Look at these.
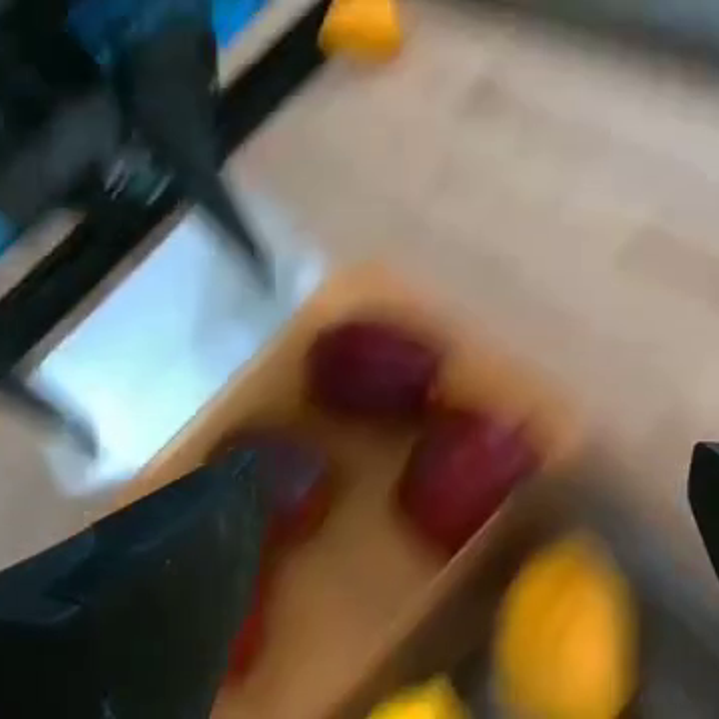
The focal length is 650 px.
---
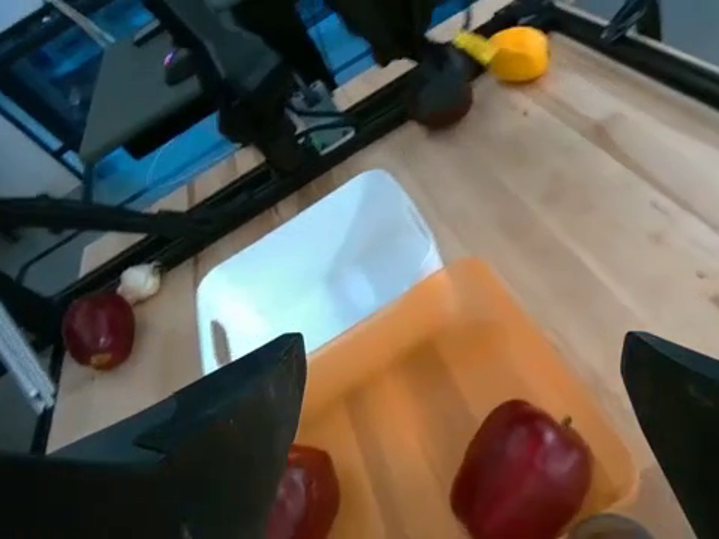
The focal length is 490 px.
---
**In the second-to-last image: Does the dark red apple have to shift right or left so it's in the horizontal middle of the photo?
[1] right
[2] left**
2

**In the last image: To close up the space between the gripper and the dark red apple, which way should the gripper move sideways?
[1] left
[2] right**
2

